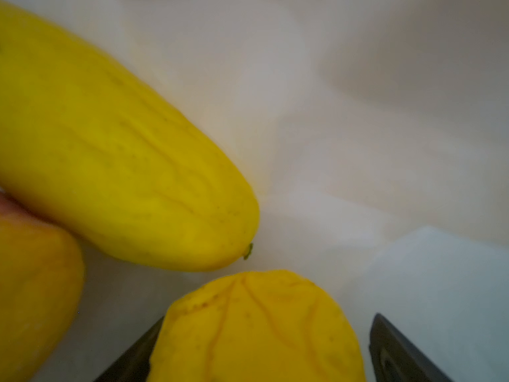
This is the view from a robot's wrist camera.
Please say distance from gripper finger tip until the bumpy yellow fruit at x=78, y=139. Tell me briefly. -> From the fingertips, the distance to the bumpy yellow fruit at x=78, y=139 comes to 9.0 centimetres.
